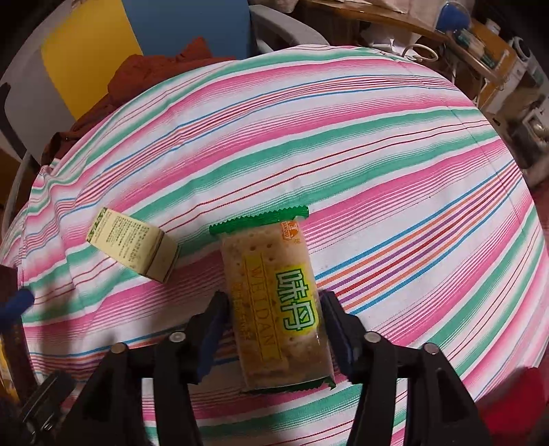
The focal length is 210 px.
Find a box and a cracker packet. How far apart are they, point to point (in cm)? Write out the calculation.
Box: at (134, 250), depth ≈ 10.7 cm
Cracker packet: at (275, 302), depth ≈ 10.3 cm
Gap in the image plane ≈ 8.8 cm
Depth gap = 10.7 − 10.3 = 0.4 cm
Distance = √(gap in the image plane² + depth gap²) = √(8.8² + 0.4²) = 8.8 cm
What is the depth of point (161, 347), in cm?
6.5
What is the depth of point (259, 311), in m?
0.103
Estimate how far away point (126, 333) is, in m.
0.121
